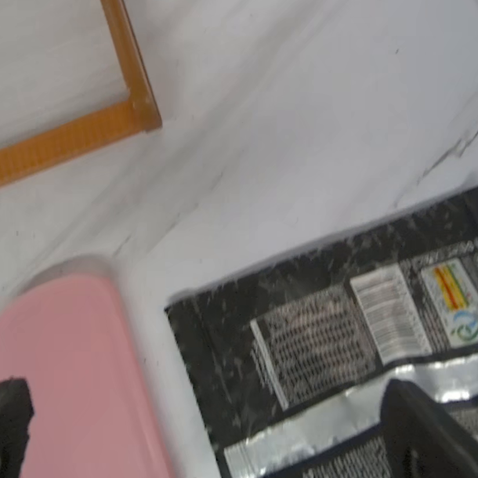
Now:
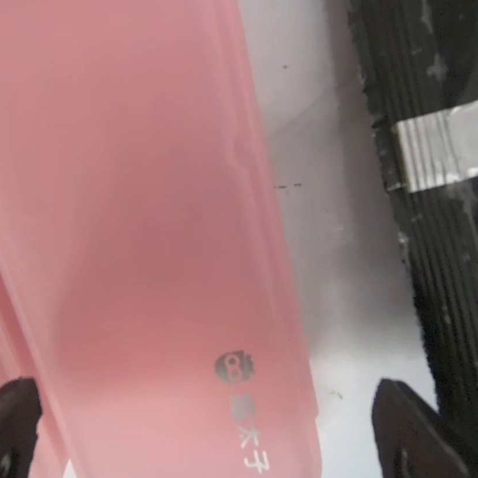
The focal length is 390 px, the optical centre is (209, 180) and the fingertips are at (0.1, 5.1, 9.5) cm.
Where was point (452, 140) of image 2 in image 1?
[249, 456]
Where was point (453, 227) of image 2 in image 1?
out of view
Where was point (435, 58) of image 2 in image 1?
[235, 416]
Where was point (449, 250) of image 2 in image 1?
out of view
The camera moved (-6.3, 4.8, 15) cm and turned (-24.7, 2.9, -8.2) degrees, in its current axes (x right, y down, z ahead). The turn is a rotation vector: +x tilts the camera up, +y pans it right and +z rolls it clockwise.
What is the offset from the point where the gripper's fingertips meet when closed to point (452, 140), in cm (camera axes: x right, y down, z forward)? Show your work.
Same point in image 1: (249, 456)
Lens distortion: small
Without the rotation = (249, 456) rotated by (24.7, -2.9, 8.2) degrees = (202, 254)
Parallax in x = 202 - 452 = -250 px
Pixels from centre = 202 - 209 = -7 px
Depth = (focal length × move right - pixels from centre × move ahead) / parallax = (390 × (-6.3) - (-7) × 15) / (-250) = (-2457 - (-105)) / (-250) = -2352 / (-250) = 9.4 cm
Right of the camera = (x - centre x) × depth / focal length = (452 - 209) × 9.4 / 390 = 5.9 cm
Down from the camera = (y - centre y) × depth / focal length = (140 - 180) × 9.4 / 390 = -1.0 cm
Offset = (right, down, depth) - fingertips = (5.9, -1.0, 9.4) - (0.1, 5.1, 9.5) = (5.8, -6.1, -0.1) cm
Between the fingers? no
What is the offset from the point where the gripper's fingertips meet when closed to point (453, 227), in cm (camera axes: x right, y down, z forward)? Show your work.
Same point in image 1: out of view, so can't triangulate
Estimated depth ≈ 9.7 cm
Right of the camera = (x - centre x) × depth / focal length = (453 - 209) × 9.7 / 390 = 6.1 cm
Down from the camera = (y - centre y) × depth / focal length = (227 - 180) × 9.7 / 390 = 1.2 cm
Offset = (right, down, depth) - fingertips = (6.1, 1.2, 9.7) - (0.1, 5.1, 9.5) = (6.0, -3.9, 0.2) cm
Between the fingers? no
